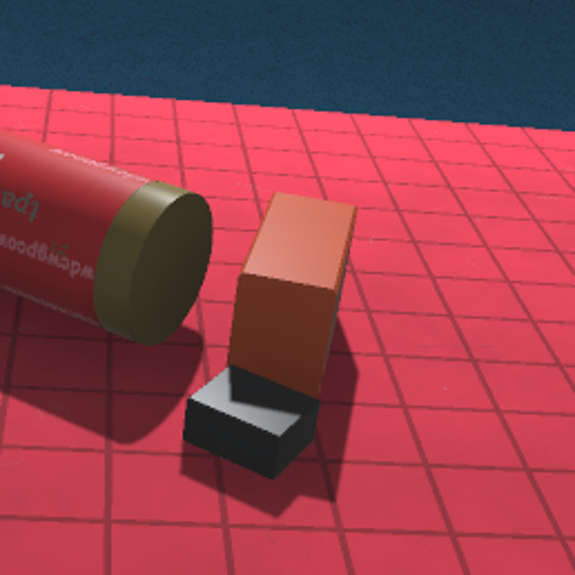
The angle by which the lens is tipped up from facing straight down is 63 degrees.
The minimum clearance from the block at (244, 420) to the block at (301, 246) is 7 millimeters.
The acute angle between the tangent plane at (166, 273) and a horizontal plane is 90 degrees.
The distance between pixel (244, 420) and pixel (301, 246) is 77 millimeters.
